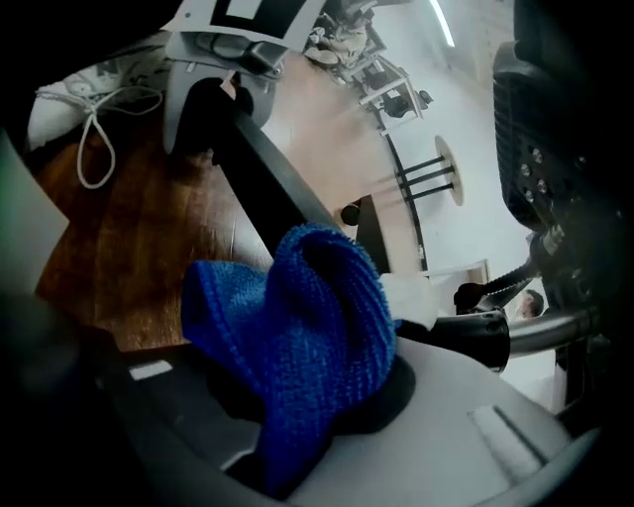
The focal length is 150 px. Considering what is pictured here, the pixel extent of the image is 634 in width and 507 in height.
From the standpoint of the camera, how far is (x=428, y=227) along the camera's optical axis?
1.897 m

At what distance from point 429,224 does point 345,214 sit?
2203mm

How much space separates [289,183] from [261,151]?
33mm

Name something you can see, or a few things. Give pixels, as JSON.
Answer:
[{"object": "white laced shoe", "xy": [79, 98]}, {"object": "bunched blue cloth", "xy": [297, 327]}]

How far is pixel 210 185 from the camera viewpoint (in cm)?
17.5

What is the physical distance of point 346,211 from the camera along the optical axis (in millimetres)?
404

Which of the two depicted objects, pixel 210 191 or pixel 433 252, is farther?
pixel 433 252

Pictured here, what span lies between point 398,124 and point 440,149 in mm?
1004

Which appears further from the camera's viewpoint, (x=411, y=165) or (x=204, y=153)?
(x=411, y=165)

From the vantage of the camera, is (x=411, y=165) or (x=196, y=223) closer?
(x=196, y=223)

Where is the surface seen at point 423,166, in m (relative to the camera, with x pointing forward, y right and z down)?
(1.756, 1.601, -1.212)

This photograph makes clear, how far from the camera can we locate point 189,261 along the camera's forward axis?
14.3 cm

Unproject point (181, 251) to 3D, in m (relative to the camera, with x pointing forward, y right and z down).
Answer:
(0.138, -0.154, 0.003)

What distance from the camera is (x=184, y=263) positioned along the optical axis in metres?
0.138

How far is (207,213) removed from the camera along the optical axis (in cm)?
16.9

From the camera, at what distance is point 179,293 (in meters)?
0.129

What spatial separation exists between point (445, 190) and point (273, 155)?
261.2 cm

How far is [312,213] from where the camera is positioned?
9.6cm
